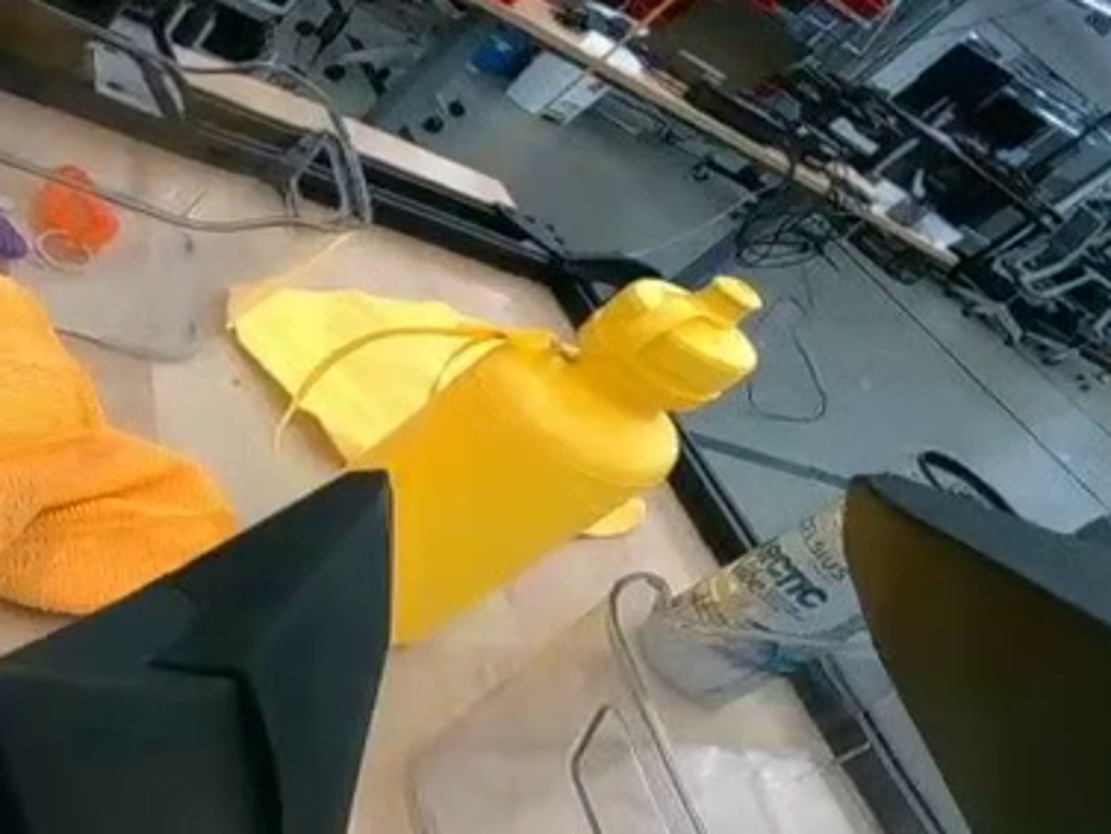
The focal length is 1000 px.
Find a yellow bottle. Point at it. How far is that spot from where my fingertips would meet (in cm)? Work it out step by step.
Where the fingertips would meet: pixel (614, 524), depth ≈ 10.9 cm
Yellow bottle: pixel (534, 446), depth ≈ 32.3 cm
Ahead = object depth - fingertip depth = 32.3 - 10.9 = 21.4 cm
Right of the fingertips ≈ -0.5 cm
Down from the fingertips ≈ 1.1 cm
Straight-line distance = √(ahead² + right² + down²) = √(21.4² + (-0.5)² + 1.1²) = 21.4 cm
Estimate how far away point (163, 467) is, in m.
0.345
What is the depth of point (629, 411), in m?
0.326
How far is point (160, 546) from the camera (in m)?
0.337
